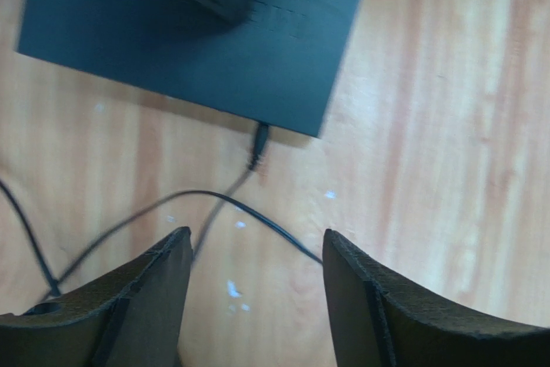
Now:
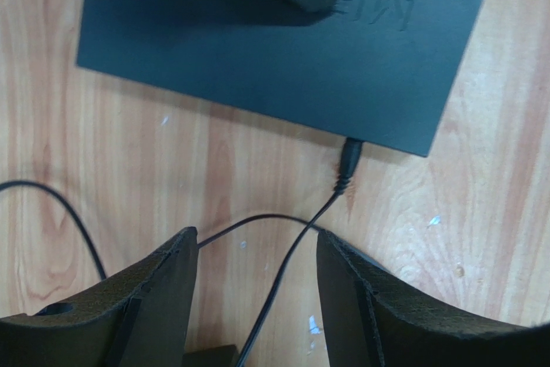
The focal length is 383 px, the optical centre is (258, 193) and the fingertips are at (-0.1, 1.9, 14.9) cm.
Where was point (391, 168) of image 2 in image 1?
[294, 151]
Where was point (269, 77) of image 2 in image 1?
[193, 67]
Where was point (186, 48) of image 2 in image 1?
[122, 38]
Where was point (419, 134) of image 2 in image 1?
[313, 117]
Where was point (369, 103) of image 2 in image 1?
[274, 91]
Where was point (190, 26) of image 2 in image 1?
[126, 20]
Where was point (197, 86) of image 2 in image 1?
[131, 75]
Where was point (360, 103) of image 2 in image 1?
[266, 91]
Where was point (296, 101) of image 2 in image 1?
[216, 87]
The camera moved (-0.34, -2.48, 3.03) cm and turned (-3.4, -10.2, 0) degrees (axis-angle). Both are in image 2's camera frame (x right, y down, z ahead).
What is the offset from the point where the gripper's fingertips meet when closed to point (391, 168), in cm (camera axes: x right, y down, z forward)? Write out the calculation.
Same point in image 1: (294, 151)
Lens distortion: small
With the camera's turn undone = (294, 151) rotated by (3.4, 10.2, 0) degrees = (365, 126)
Parallax in y = 126 - 168 = -42 px
Pixels from centre = 126 - 193 = -67 px
Depth = (focal length · move down - pixels from centre · move ahead) / parallax = (383 · (-2.48) - (-67) · 3.03) / (-42) = (-949.84 - (-203.01)) / (-42) = -746.83 / (-42) = 17.8 cm
Right of the camera = (x - centre x) · depth / focal length = (391 - 258) · 17.8 / 383 = 6.2 cm
Down from the camera = (y - centre y) · depth / focal length = (168 - 193) · 17.8 / 383 = -1.2 cm
Offset = (right, down, depth) - fingertips = (6.2, -1.2, 17.8) - (-0.1, 1.9, 14.9) = (6.3, -3.1, 2.9) cm
If I closed now, would that point be between the fingertips? no
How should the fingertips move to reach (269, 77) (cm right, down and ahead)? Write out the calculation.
Same point in image 1: (193, 67)
Lens distortion: small
With the camera's turn undone = (193, 67) rotated by (3.4, 10.2, 0) degrees = (261, 43)
Parallax in y = 43 - 77 = -34 px
Pixels from centre = 43 - 193 = -150 px
Depth = (focal length · move down - pixels from centre · move ahead) / parallax = (383 · (-2.48) - (-150) · 3.03) / (-34) = (-949.84 - (-454.5)) / (-34) = -495.34 / (-34) = 14.6 cm
Right of the camera = (x - centre x) · depth / focal length = (269 - 258) · 14.6 / 383 = 0.4 cm
Down from the camera = (y - centre y) · depth / focal length = (77 - 193) · 14.6 / 383 = -4.4 cm
Offset = (right, down, depth) - fingertips = (0.4, -4.4, 14.6) - (-0.1, 1.9, 14.9) = (0.5, -6.3, -0.3) cm
If I closed now, would that point be between the fingertips? no
